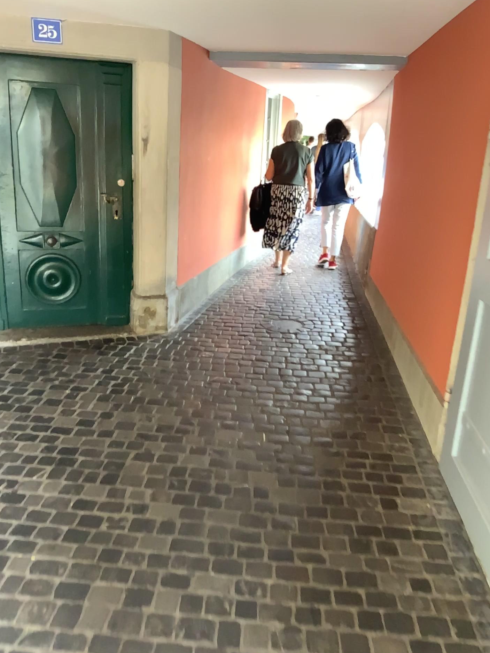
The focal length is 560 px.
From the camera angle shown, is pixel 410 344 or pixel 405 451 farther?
pixel 410 344

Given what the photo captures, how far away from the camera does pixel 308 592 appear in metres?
1.92

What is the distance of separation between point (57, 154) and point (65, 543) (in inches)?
105

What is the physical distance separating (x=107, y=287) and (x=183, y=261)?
62 cm

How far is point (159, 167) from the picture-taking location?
395cm

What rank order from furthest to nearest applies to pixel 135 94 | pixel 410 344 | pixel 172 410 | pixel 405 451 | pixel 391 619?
pixel 135 94
pixel 410 344
pixel 172 410
pixel 405 451
pixel 391 619

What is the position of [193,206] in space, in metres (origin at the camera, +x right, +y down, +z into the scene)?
(-0.41, -0.95, 4.41)

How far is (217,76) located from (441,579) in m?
4.04

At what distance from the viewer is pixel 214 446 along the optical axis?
9.08ft

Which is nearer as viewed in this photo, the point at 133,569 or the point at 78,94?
the point at 133,569

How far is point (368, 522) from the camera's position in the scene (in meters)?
2.27

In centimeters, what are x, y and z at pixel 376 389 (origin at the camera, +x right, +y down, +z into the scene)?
(81, 39, 347)

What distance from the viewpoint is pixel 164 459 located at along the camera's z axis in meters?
2.64

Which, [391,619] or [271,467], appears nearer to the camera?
[391,619]

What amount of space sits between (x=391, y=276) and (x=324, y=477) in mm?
2082

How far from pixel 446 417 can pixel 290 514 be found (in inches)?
33.1

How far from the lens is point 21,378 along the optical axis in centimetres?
338

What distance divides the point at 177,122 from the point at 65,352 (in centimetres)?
178

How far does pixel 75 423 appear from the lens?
2913 millimetres

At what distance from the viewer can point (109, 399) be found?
319 centimetres

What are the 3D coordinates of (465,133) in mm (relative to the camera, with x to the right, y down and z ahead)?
(1044, -917, 2635)

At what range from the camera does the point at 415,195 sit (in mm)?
3631

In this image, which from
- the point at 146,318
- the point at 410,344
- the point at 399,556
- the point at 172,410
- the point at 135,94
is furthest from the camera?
the point at 146,318
